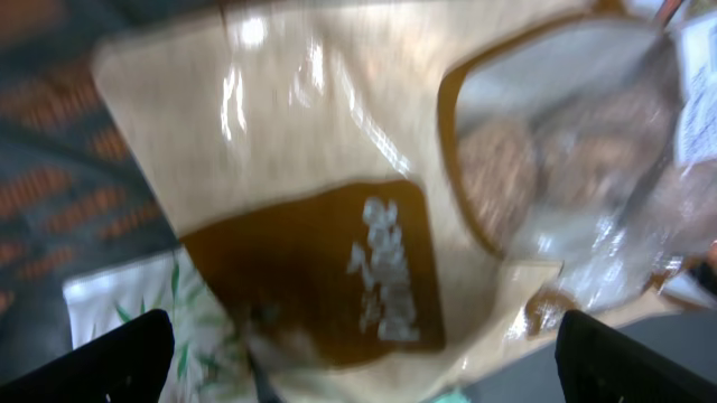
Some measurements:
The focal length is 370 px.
Image-frame vertical shift to point the jaws at the packet located at (272, 100):
up
gripper advance to level with the packet located at (272, 100) (cm):
1.9
the packet located at (272, 100) left-right offset relative to the gripper (cm; positive means left):
2.0
